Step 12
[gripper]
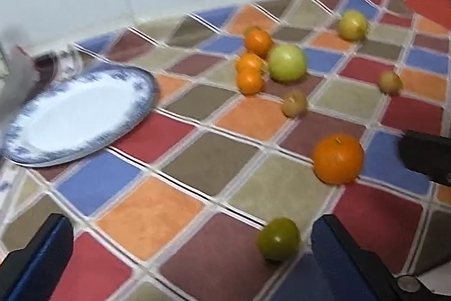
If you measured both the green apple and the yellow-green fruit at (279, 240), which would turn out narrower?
yellow-green fruit
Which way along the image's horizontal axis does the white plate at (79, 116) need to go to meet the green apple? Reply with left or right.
right
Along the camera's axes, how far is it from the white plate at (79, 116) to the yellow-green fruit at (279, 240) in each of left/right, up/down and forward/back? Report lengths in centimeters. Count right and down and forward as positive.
19.4, 8.3, -21.0
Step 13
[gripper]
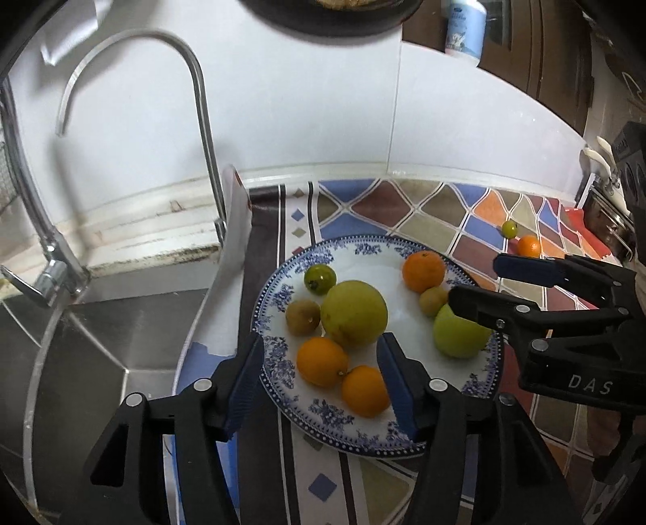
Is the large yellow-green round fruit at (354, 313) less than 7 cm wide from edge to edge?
Yes
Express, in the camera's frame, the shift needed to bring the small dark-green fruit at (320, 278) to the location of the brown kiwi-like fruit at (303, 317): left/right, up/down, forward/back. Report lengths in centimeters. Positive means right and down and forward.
-1.2, 2.8, -2.8
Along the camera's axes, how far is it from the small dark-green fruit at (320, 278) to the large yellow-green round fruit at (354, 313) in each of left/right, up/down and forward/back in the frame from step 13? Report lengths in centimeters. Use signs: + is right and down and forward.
2.2, 2.1, -5.0
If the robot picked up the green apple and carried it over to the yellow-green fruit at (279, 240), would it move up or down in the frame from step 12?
down
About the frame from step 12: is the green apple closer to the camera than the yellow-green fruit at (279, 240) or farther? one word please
farther
